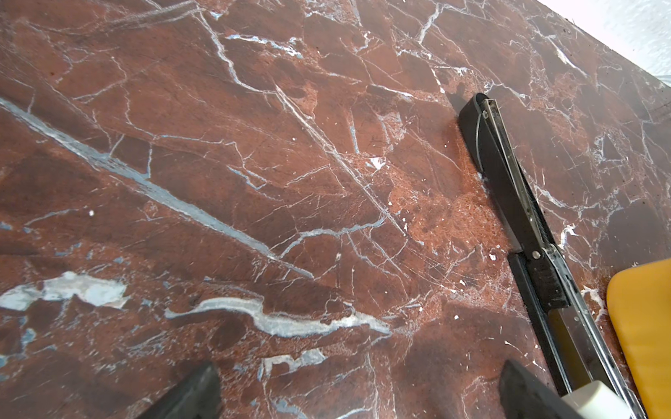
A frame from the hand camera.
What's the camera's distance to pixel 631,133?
397mm.
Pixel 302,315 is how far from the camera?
168mm.
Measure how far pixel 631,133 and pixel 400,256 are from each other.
474mm.
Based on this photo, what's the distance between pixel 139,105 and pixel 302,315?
151mm.
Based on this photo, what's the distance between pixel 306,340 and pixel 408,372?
69mm.
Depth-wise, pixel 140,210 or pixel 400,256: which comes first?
Pixel 140,210.
